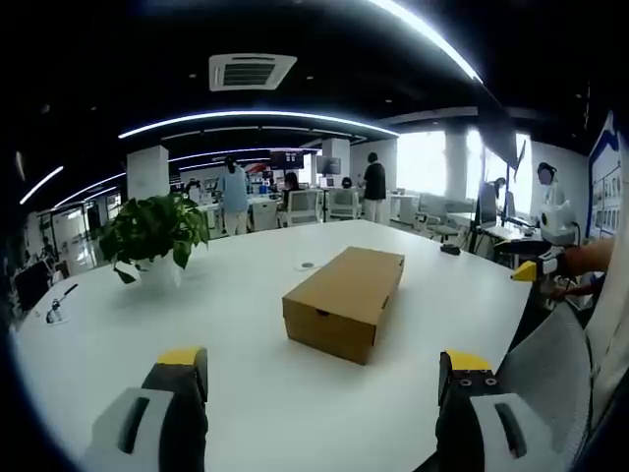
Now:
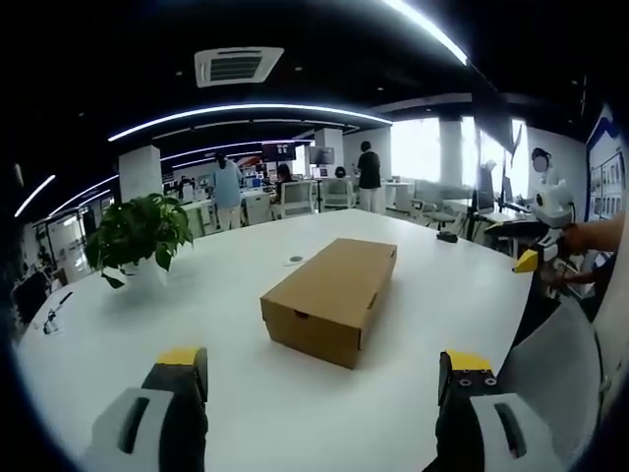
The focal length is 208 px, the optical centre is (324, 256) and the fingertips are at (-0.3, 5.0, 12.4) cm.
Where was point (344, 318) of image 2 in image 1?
[361, 316]
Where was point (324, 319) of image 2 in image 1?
[343, 316]
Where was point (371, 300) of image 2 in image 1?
[384, 302]
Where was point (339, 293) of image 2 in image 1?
[355, 295]
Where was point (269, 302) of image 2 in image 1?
[291, 301]
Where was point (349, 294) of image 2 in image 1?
[364, 296]
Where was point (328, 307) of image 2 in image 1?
[346, 306]
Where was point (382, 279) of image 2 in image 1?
[393, 285]
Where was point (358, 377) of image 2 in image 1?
[368, 372]
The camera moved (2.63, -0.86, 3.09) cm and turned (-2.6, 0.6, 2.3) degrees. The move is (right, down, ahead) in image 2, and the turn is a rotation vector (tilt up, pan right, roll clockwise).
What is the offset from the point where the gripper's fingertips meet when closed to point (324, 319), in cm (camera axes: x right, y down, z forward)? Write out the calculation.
Same point in image 1: (343, 316)
Lens distortion: small
With the camera's turn undone = (343, 316) rotated by (2.6, -0.6, -2.3) degrees = (343, 305)
Parallax in x = 343 - 324 = 19 px
Pixels from centre = 343 - 324 = 19 px
Depth = (focal length * move right - pixels from centre * move ahead) / parallax = (208 * 2.63 - 19 * 3.09) / 19 = (547.04 - 58.71) / 19 = 488.33 / 19 = 25.7 cm
Right of the camera ≈ 0.1 cm
Down from the camera ≈ 8.0 cm
From the fingertips = (right, down, depth) - fingertips = (0.1, 8.0, 25.7) - (-0.3, 5.0, 12.4) = (0.4, 3.0, 13.3) cm
Between the fingers? no
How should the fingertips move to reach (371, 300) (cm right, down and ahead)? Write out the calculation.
Same point in image 1: (384, 302)
Lens distortion: too large to triangulate
Depth ≈ 28.1 cm
Right of the camera ≈ 6.7 cm
Down from the camera ≈ 6.1 cm
From the fingertips = (right, down, depth) - fingertips = (6.7, 6.1, 28.1) - (-0.3, 5.0, 12.4) = (7.0, 1.1, 15.7) cm
Between the fingers? no
